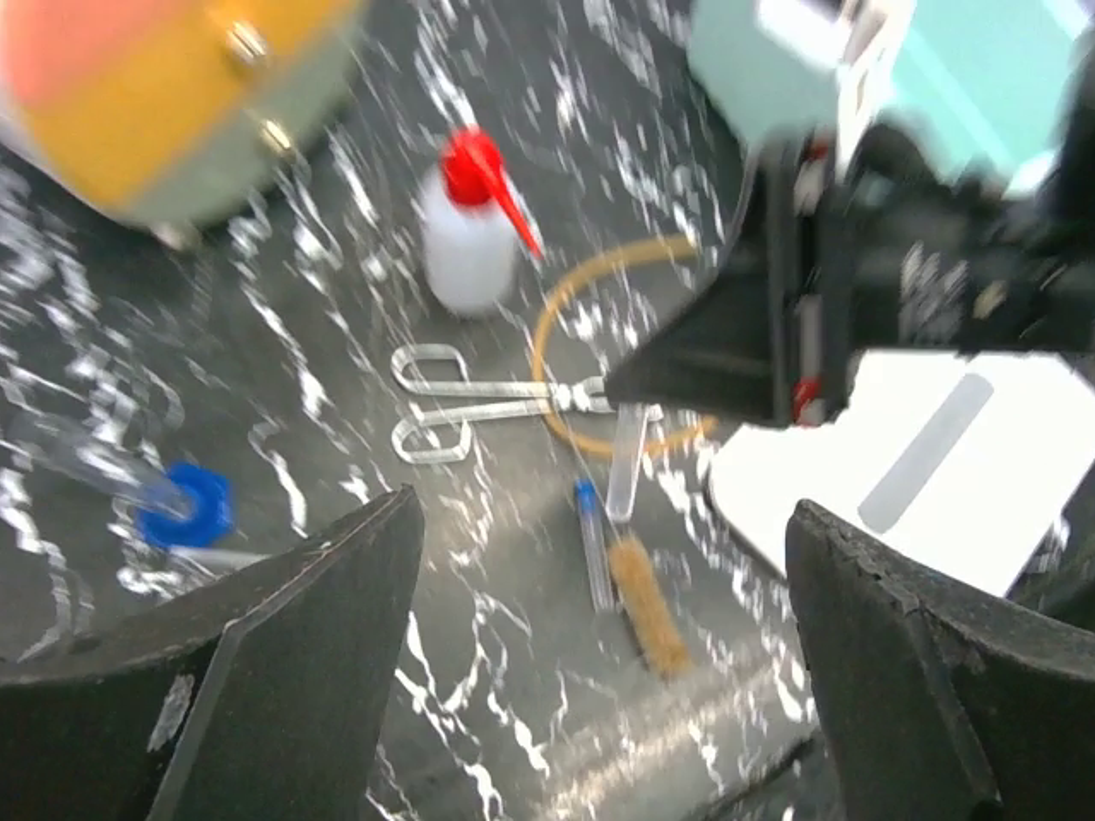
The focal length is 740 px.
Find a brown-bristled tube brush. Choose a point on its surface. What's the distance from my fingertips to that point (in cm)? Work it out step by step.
Where the fingertips would meet: at (597, 506), depth ≈ 14.9 cm
Brown-bristled tube brush: at (666, 650), depth ≈ 46.1 cm
Ahead = object depth - fingertip depth = 46.1 - 14.9 = 31.2 cm
Right of the fingertips ≈ 3.8 cm
Down from the fingertips ≈ 12.7 cm
Straight-line distance = √(ahead² + right² + down²) = √(31.2² + 3.8² + 12.7²) = 33.9 cm
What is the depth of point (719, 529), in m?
0.509
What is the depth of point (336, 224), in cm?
51.9
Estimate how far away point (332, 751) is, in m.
0.103
